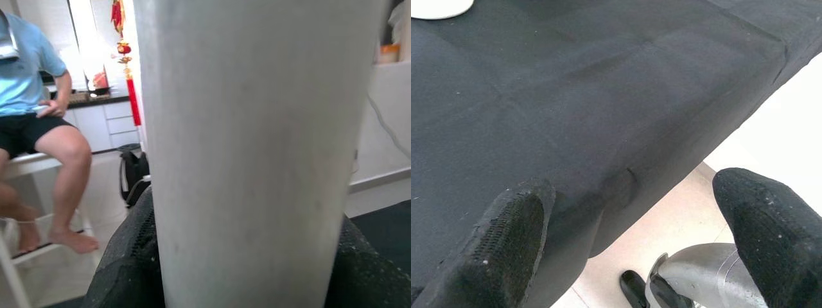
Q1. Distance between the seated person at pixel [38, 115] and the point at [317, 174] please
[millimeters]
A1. 1237 millimeters

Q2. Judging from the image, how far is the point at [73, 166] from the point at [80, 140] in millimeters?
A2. 107 millimeters

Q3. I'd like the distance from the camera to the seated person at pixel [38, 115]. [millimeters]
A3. 1060 millimeters

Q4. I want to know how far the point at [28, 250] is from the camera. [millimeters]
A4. 1068 millimeters

